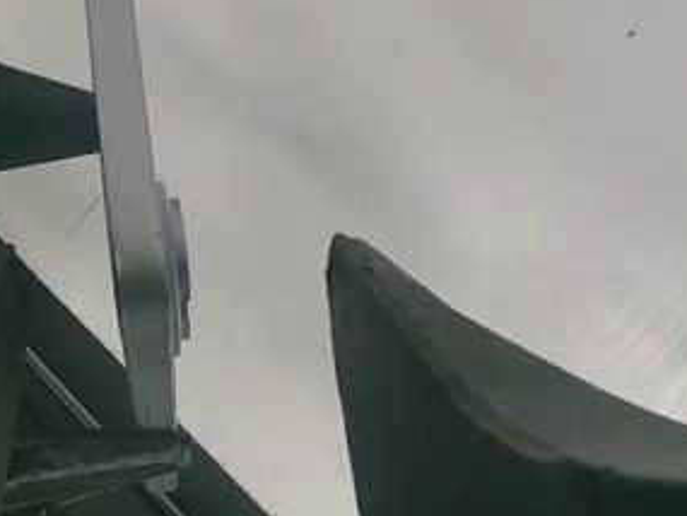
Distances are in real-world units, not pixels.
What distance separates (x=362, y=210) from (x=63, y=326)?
16.0cm

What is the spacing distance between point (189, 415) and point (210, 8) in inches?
7.61

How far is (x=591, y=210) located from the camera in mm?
402

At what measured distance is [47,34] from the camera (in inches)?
18.26

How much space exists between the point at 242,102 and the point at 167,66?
44 millimetres

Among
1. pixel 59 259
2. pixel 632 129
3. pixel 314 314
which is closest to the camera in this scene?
pixel 632 129

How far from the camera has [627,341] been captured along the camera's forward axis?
1.308ft

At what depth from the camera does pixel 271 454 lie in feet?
1.42

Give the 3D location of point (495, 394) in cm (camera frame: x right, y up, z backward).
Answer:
(1.3, -1.2, -9.0)

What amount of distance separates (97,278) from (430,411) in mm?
380

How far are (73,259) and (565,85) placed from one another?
242 millimetres

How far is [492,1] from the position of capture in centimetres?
41.2

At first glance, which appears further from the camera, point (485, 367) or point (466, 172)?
point (466, 172)

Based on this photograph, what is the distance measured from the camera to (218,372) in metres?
0.44

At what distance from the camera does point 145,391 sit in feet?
0.55

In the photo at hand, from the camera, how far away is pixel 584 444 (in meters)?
0.07

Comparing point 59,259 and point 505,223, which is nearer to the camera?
point 505,223

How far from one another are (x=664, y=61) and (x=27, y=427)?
1.087 feet

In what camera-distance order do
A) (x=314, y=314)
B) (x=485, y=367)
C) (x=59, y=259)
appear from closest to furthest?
(x=485, y=367), (x=314, y=314), (x=59, y=259)

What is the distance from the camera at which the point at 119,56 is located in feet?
0.46

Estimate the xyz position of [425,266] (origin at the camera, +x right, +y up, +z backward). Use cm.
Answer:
(3.4, -0.3, -41.7)

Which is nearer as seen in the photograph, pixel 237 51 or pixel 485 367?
pixel 485 367

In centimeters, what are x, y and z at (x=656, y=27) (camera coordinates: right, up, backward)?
(12.6, 9.4, -39.7)
